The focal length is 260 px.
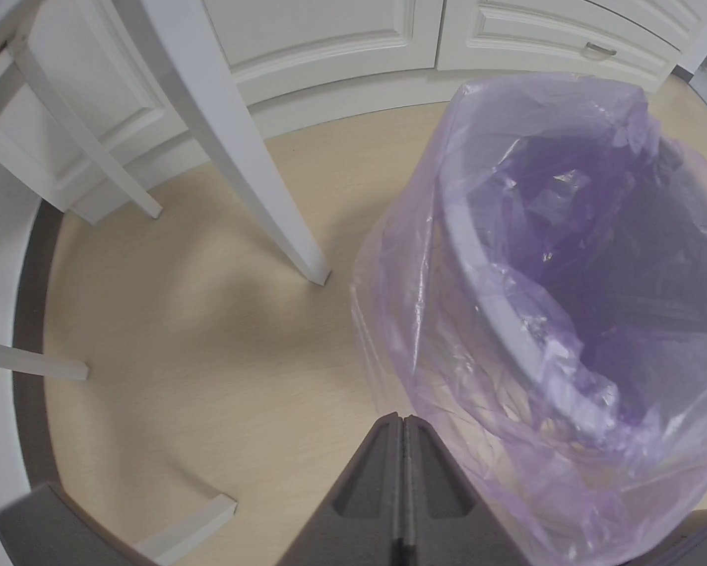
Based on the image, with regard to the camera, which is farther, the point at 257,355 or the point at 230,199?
the point at 230,199

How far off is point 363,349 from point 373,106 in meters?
0.44

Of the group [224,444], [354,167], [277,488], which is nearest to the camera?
[277,488]

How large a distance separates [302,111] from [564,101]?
0.43 metres

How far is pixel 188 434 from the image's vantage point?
0.30m

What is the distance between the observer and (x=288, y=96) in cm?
38.0

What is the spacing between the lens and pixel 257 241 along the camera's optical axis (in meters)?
0.38

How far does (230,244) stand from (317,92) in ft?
0.95

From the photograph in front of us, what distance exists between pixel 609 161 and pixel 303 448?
40.8 cm

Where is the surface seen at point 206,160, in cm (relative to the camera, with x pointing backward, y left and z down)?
(-45.6, 29.7, -23.7)

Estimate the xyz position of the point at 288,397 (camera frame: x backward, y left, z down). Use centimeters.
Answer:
(-29.9, 8.3, 13.7)

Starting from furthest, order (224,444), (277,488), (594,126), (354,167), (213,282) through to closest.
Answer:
(354,167), (213,282), (224,444), (277,488), (594,126)

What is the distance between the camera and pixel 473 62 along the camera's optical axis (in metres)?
0.35

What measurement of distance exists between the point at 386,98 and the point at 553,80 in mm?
401

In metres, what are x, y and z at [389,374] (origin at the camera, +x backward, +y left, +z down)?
(-0.290, -0.040, 0.107)

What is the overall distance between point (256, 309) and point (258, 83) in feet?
1.12

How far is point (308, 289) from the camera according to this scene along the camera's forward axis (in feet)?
1.12

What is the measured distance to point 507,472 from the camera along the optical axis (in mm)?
214

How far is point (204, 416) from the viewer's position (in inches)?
11.94

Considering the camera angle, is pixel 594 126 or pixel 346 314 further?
pixel 346 314

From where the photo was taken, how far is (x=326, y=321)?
0.32 metres

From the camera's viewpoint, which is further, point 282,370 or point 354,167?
point 354,167

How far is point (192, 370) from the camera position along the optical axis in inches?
12.86
